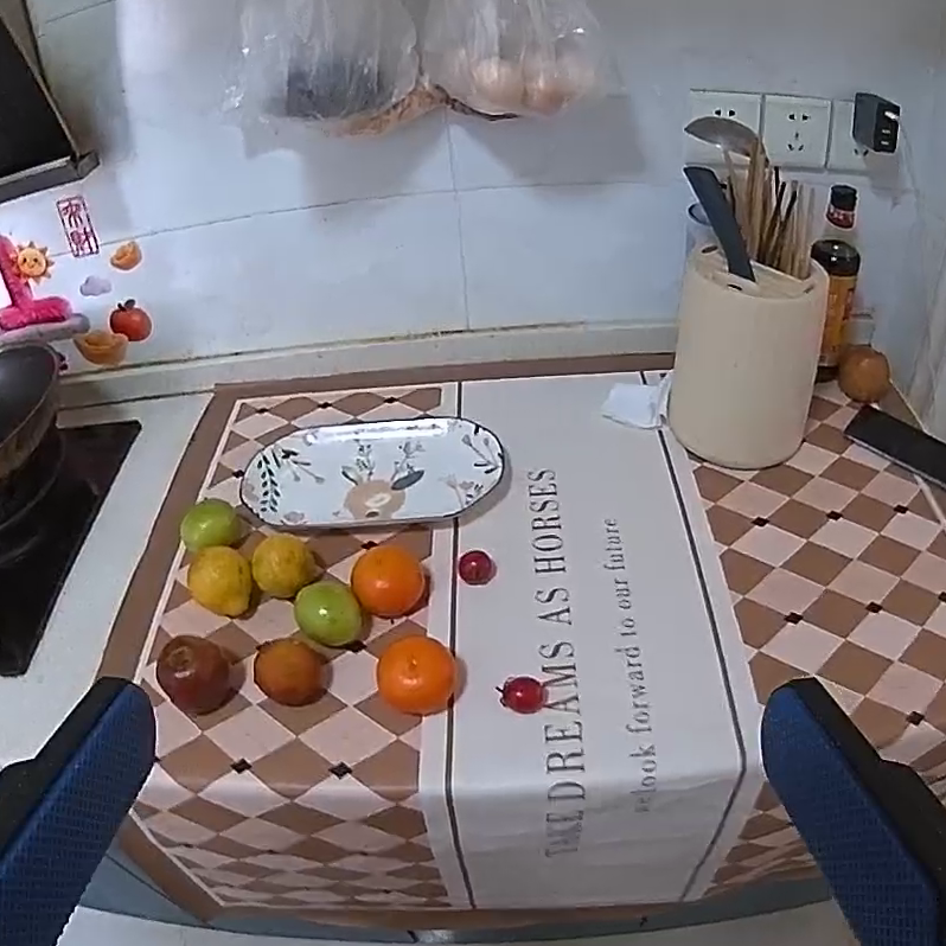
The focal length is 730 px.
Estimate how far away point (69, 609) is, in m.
0.674
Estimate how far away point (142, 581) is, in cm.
69.7
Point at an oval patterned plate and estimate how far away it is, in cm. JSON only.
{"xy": [270, 483], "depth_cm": 77.5}
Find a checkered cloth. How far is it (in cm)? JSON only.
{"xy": [880, 593], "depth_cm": 59.1}
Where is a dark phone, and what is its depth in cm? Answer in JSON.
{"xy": [905, 447], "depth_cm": 72.1}
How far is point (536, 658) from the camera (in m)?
0.594
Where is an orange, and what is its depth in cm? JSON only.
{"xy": [391, 577], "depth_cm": 62.6}
